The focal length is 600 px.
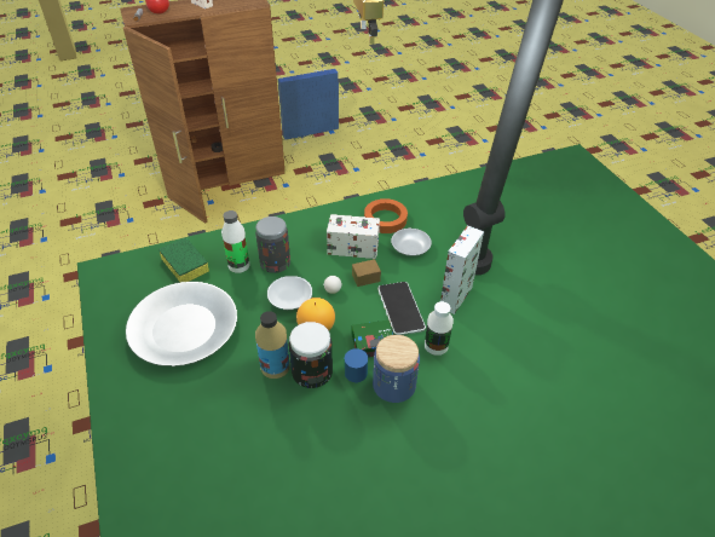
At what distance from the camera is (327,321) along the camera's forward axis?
1.23 meters

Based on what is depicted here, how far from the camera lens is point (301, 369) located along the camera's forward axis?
44.76 inches

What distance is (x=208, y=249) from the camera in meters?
1.46

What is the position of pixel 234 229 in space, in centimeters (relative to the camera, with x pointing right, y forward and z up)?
(-27.2, 132.2, 8.6)

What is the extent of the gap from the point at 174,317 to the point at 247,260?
0.21 metres

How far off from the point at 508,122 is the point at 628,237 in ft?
1.93

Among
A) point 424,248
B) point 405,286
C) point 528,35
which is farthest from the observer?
point 424,248

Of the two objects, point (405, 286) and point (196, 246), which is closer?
point (405, 286)

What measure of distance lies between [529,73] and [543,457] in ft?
2.22

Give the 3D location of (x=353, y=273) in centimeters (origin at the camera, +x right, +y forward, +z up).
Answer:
(-0.9, 138.2, -1.3)

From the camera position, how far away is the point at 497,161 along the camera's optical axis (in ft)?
3.89

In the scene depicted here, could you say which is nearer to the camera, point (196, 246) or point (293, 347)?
point (293, 347)

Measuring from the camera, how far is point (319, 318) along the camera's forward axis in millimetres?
1226

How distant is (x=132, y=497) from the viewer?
1.02 m

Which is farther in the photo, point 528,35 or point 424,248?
point 424,248

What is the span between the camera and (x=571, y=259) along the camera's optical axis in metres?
1.45

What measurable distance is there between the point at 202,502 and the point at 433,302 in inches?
24.72

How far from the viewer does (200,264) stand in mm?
1377

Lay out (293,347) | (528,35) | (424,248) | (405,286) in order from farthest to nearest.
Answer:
(424,248) > (405,286) > (293,347) > (528,35)

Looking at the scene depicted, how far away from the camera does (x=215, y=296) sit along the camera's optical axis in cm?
132.8

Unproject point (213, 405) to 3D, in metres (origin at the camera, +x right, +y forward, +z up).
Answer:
(-0.276, 1.152, -0.263)

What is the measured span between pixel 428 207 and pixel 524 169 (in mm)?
331

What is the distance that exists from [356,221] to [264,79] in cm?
132.0
